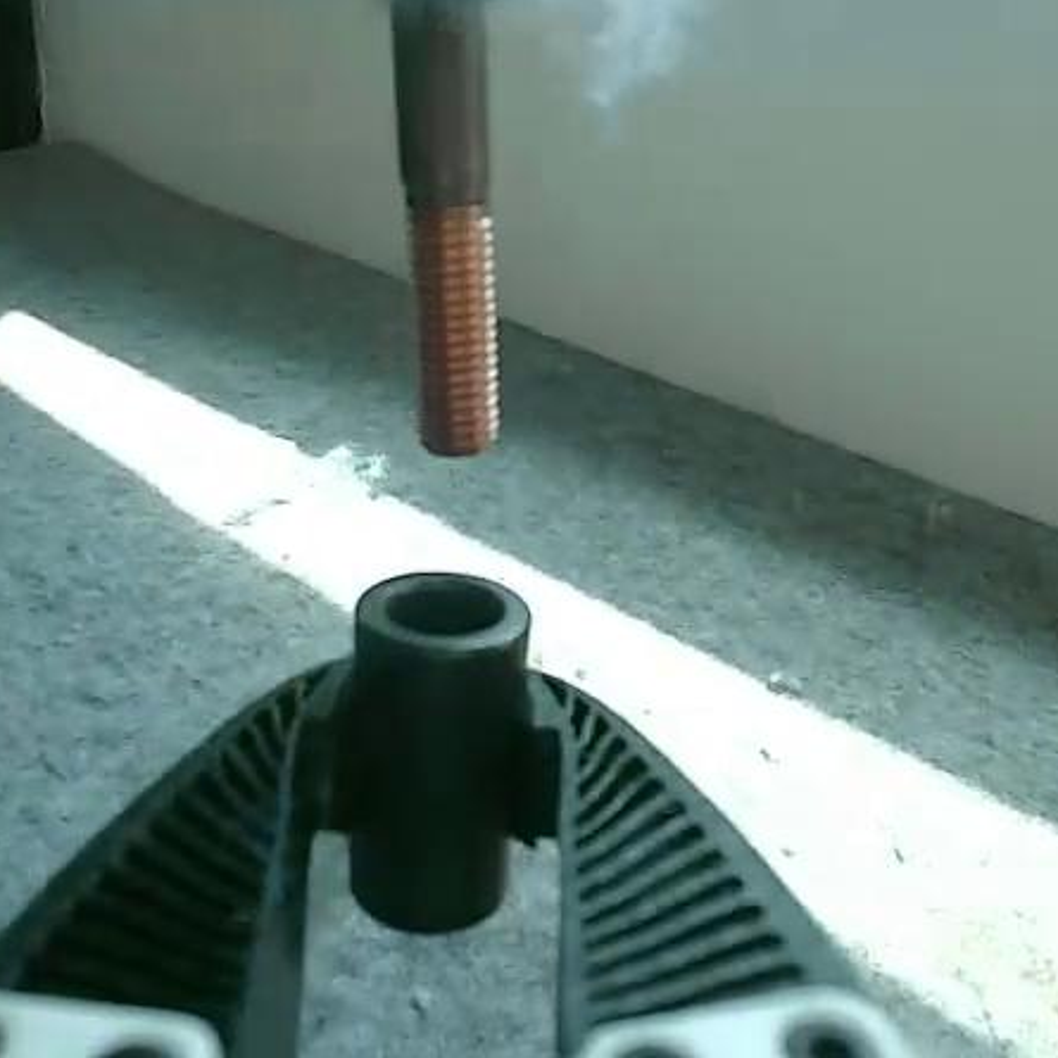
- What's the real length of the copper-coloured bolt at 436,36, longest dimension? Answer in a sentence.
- It's about 4.8 cm long.
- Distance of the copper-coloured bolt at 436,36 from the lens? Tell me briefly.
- About 11.2 cm from the camera.
